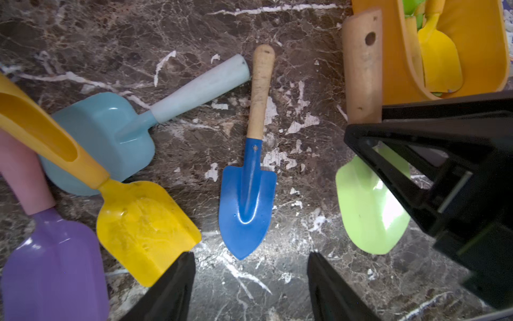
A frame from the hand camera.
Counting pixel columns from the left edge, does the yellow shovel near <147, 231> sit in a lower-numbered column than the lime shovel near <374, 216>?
yes

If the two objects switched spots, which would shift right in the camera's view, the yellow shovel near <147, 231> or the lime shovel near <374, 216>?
the yellow shovel

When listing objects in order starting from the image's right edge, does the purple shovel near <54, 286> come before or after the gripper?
after

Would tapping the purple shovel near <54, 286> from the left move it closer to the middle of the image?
yes

